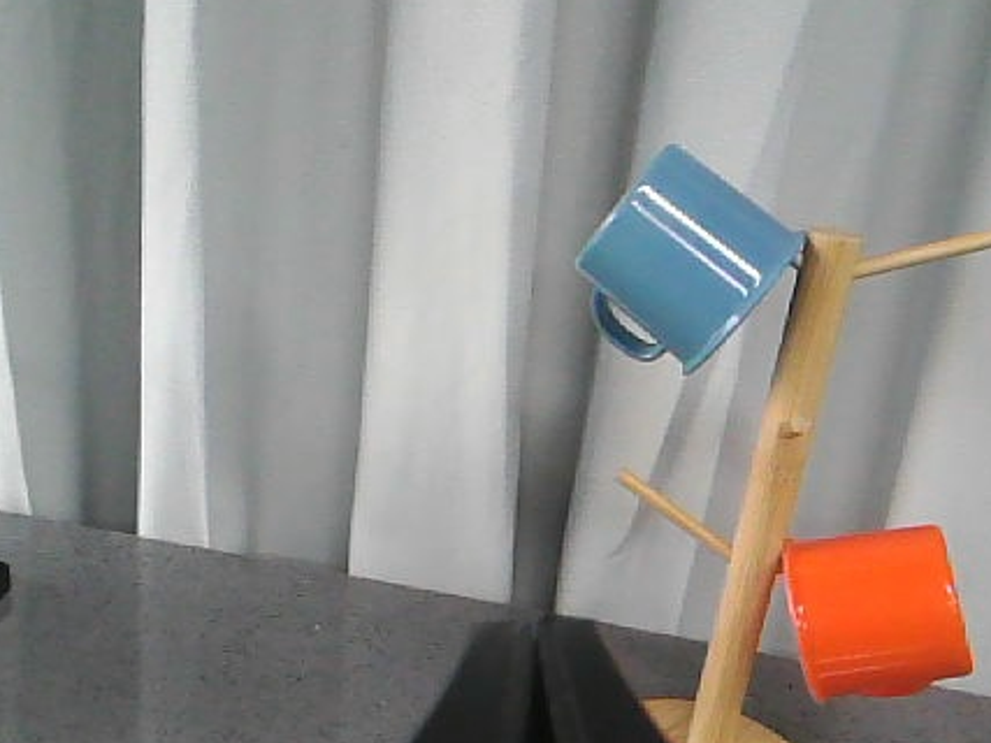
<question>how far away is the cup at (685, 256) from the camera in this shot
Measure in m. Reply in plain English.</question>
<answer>Measured from the camera, the cup at (685, 256) is 0.441 m away.</answer>
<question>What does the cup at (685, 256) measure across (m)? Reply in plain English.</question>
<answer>The cup at (685, 256) has a width of 0.066 m.</answer>
